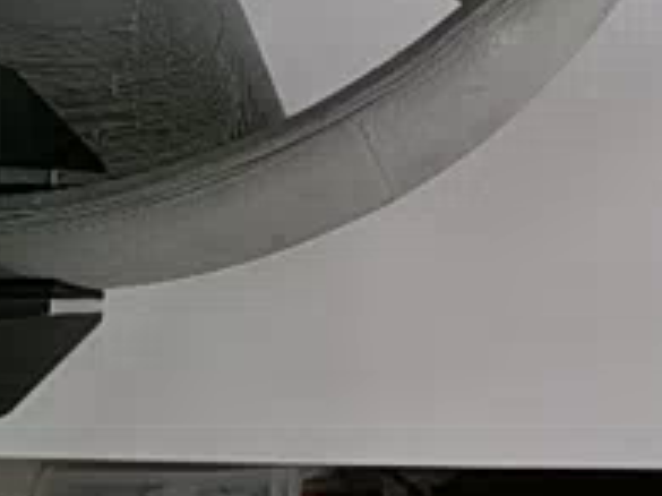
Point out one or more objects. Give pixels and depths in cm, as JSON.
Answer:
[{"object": "gray spoked wheel", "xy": [507, 42], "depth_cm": 11.5}]

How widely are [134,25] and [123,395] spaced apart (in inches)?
13.80

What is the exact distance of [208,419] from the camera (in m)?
0.441

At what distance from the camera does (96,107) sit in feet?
0.505

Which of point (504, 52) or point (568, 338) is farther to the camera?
point (568, 338)

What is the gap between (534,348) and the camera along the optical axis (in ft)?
1.257

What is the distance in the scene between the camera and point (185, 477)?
78.4 cm

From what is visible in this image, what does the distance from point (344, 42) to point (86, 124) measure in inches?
12.93

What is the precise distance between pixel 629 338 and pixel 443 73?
0.976 ft

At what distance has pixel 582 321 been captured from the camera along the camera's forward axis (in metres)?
0.377

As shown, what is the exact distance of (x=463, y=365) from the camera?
15.53 inches

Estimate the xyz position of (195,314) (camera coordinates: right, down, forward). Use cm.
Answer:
(-8.1, 4.0, 45.8)

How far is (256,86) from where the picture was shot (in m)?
0.154

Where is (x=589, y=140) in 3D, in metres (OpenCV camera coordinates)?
(0.143, -0.059, 0.395)

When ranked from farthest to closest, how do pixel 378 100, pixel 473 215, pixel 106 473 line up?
pixel 106 473, pixel 473 215, pixel 378 100

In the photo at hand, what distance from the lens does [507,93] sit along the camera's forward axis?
0.399ft

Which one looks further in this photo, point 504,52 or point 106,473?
point 106,473

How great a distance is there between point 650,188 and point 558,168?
0.164 ft
